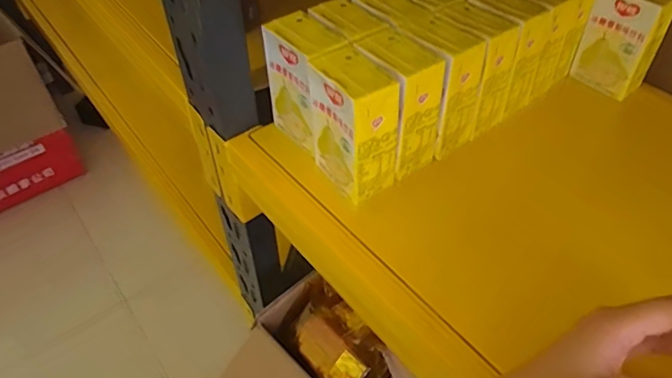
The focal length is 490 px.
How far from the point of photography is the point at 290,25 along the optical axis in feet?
1.31

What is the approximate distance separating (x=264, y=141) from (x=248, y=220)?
107 mm

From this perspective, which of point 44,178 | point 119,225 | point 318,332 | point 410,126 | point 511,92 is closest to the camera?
point 410,126

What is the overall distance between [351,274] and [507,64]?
0.961 feet

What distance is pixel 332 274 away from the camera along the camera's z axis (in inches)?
22.70

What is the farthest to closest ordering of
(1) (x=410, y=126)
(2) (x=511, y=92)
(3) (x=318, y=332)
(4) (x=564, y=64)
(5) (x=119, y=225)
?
1. (5) (x=119, y=225)
2. (3) (x=318, y=332)
3. (4) (x=564, y=64)
4. (2) (x=511, y=92)
5. (1) (x=410, y=126)

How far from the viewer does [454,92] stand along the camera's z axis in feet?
1.30

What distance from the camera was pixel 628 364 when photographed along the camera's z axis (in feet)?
0.92

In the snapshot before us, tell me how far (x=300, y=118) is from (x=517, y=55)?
0.20m

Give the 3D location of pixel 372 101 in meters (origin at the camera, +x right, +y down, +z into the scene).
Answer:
(0.026, -0.061, 0.343)

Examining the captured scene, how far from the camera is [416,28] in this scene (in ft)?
1.32

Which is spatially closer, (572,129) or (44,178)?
(572,129)

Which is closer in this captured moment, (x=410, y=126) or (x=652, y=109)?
(x=410, y=126)

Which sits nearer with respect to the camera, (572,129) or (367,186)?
(367,186)

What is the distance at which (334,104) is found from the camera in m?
0.37

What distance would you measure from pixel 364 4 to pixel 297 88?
9.7cm

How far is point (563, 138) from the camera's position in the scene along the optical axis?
1.825 ft

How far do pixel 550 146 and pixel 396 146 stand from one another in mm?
266

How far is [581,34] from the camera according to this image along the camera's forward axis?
49.0 centimetres

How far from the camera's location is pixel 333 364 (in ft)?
1.78

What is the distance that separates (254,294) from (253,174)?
0.880ft

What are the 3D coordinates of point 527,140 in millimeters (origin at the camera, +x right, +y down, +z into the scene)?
(223, -57, 564)

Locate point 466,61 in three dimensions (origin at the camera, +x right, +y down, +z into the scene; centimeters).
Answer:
(10.3, -10.1, 38.2)
